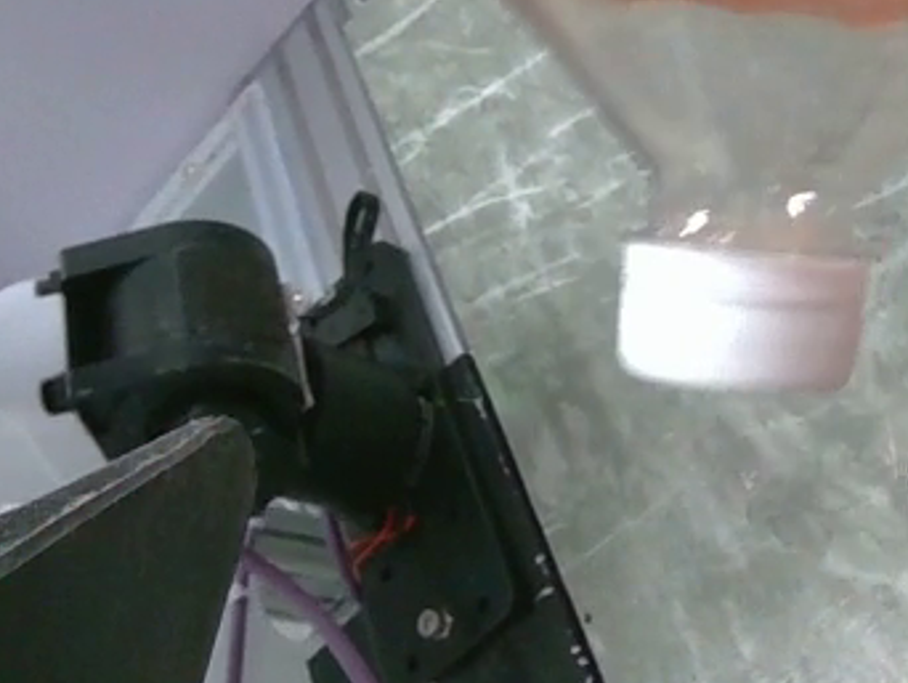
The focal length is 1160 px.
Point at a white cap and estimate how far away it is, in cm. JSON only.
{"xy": [744, 317], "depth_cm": 13.2}
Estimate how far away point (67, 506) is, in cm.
11.0
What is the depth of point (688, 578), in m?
0.38
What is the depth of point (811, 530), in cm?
36.1
